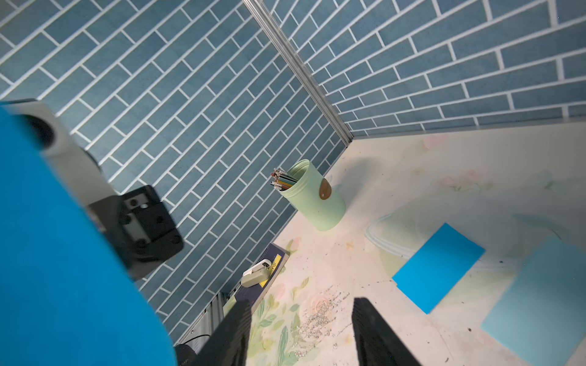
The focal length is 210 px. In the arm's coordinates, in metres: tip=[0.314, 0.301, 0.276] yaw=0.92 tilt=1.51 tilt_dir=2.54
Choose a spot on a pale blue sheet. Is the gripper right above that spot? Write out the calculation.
Pale blue sheet: pixel (539, 301)
Where the gripper would land: below the picture
Gap right in the picture ≈ 0.131 m
Gap up in the picture ≈ 0.082 m
Picture right, in the arm's axes = (cos(yaw), sin(yaw)) = (cos(0.92), sin(0.92)) = (0.606, 0.796)
Picture up, in the arm's axes = (-sin(yaw), cos(yaw)) = (-0.796, 0.606)
Move = gap right × picture right + gap up × picture up = 0.131 × (0.606, 0.796) + 0.082 × (-0.796, 0.606) = (0.014, 0.154) m
Goal = tip + move = (0.314, 0.301) + (0.014, 0.154) = (0.328, 0.455) m
Distance to move = √(0.014² + 0.154²) = 0.155 m
Lined up (within 0.02 m)? 0.155 ≥ 0.02, so no
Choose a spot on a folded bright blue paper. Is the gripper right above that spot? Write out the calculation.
Folded bright blue paper: pixel (439, 267)
Where the gripper would land: below the picture
Gap right in the picture ≈ 0.063 m
Gap up in the picture ≈ 0.153 m
Picture right, in the arm's axes = (cos(yaw), sin(yaw)) = (cos(0.92), sin(0.92)) = (0.606, 0.796)
Picture up, in the arm's axes = (-sin(yaw), cos(yaw)) = (-0.796, 0.606)
Move = gap right × picture right + gap up × picture up = 0.063 × (0.606, 0.796) + 0.153 × (-0.796, 0.606) = (-0.084, 0.143) m
Goal = tip + move = (0.314, 0.301) + (-0.084, 0.143) = (0.230, 0.444) m
Distance to move = √((-0.084)² + 0.143²) = 0.166 m
Lined up (within 0.02 m)? 0.166 ≥ 0.02, so no
